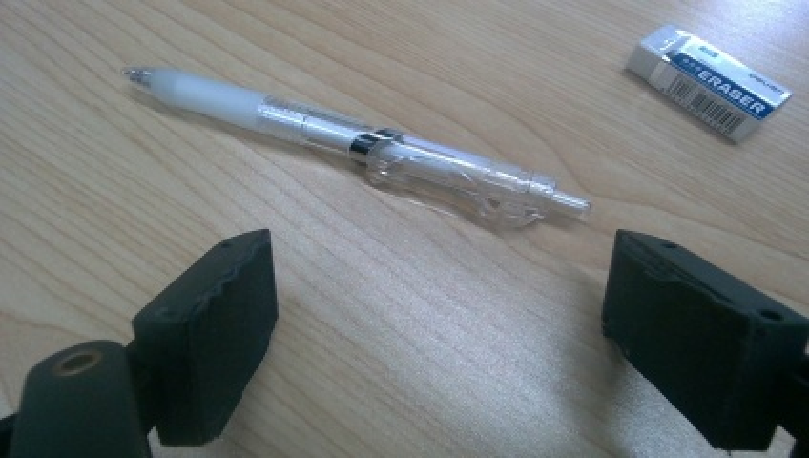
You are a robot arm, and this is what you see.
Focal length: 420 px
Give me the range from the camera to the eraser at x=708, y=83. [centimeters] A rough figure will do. 13
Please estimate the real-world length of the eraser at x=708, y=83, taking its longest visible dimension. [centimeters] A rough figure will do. 4
